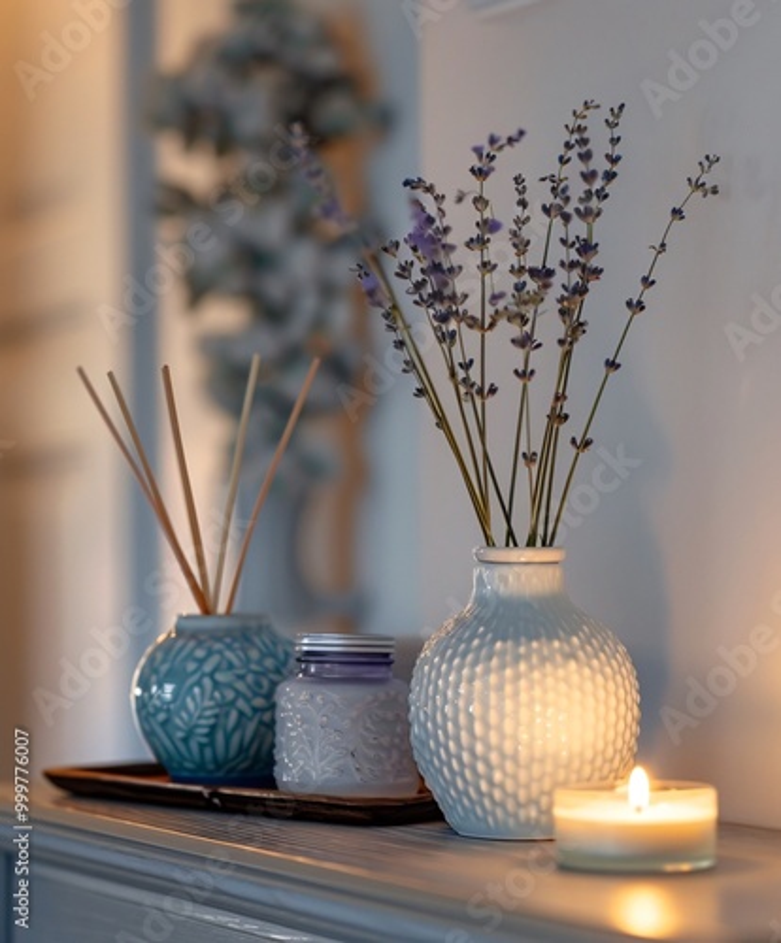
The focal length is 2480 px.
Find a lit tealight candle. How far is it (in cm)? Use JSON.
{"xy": [636, 827], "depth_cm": 109.1}
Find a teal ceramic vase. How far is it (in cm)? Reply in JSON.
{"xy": [214, 698], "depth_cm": 134.7}
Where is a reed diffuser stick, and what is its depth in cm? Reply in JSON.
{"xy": [270, 479], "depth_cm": 142.4}
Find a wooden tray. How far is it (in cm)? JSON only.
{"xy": [236, 798], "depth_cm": 128.5}
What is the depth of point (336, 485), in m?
1.566
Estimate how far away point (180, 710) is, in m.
1.351
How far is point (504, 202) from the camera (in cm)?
137.6
